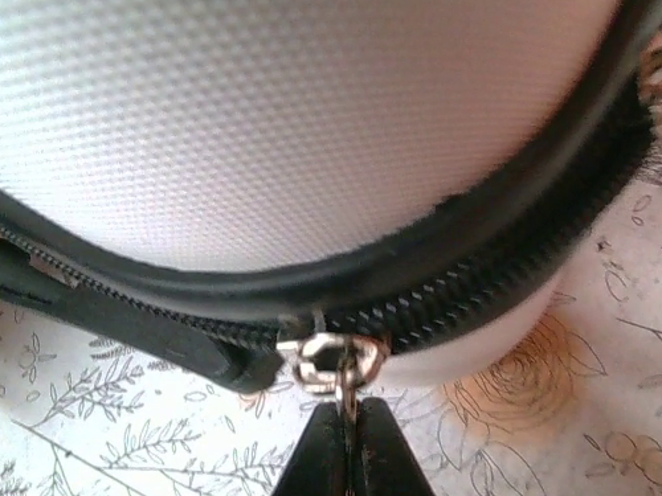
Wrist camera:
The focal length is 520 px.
How far back from the lens is point column 595, row 359 in mm? Tell me briefly.
Its depth is about 157mm.
Quick one: depth of point column 624, row 251 in mm? Tell me briefly.
I'd estimate 168mm.
Give the depth of point column 510, row 438 relative to the camera. Measure in mm. Tell me briefly.
Around 154mm.
